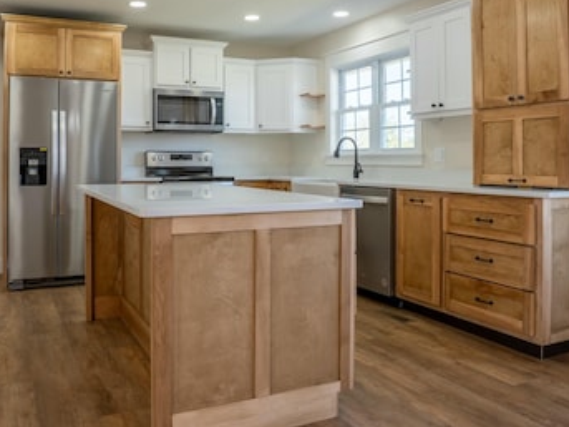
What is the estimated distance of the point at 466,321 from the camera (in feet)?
11.9

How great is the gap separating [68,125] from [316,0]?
7.93ft

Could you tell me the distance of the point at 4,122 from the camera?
4.45 meters

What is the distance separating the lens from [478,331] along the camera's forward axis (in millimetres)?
3569

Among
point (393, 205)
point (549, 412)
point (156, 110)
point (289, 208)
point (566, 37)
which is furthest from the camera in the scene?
point (156, 110)

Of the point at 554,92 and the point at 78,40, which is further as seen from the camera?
the point at 78,40

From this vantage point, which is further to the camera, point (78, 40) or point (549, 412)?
point (78, 40)

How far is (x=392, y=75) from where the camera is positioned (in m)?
5.04

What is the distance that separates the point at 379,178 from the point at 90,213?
269 centimetres

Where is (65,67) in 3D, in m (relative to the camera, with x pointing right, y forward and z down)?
(-1.94, 4.53, -1.29)

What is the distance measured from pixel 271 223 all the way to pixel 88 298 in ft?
6.78

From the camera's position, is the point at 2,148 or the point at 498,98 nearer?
the point at 498,98

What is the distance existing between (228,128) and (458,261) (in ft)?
9.82

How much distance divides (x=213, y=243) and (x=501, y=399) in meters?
1.53

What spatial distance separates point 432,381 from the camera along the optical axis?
2.82m

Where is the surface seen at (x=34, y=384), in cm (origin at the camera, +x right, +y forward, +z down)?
(-121, 261, 82)

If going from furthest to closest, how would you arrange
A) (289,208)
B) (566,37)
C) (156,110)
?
(156,110)
(566,37)
(289,208)

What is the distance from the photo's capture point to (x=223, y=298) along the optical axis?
6.90 ft

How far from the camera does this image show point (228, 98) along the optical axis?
18.9 ft

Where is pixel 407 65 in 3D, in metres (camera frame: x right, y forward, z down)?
(1.09, 4.86, -1.33)

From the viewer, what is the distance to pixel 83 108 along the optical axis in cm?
462

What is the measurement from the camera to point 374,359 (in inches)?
121

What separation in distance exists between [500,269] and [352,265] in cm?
138
